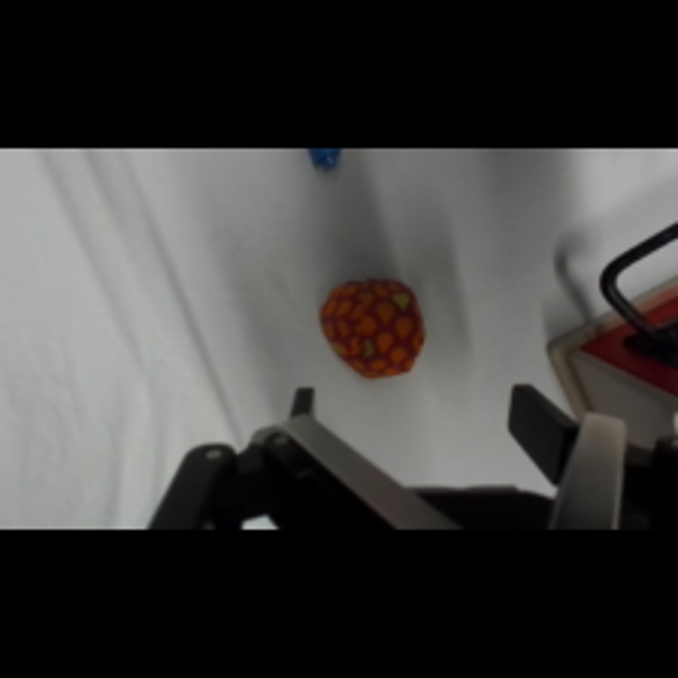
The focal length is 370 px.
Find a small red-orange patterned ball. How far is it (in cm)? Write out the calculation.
Position in the image: (373, 328)
Edge pixels: (322, 328), (422, 328)
Size in the image = 422 - 322 = 100 px
Real size: about 6.2 cm
Depth = focal length * real size / size in the image = 370 * 6.2 / 100 = 22.9 cm
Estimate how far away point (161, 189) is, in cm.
23.7
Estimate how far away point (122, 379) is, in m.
0.274
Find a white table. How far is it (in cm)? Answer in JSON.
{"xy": [137, 304], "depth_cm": 25.8}
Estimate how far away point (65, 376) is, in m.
0.272
